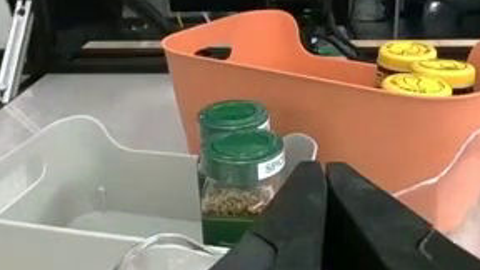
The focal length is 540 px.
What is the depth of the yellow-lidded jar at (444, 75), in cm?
41.0
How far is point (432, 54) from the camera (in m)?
0.452
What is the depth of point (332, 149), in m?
0.371
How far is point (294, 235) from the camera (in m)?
0.071
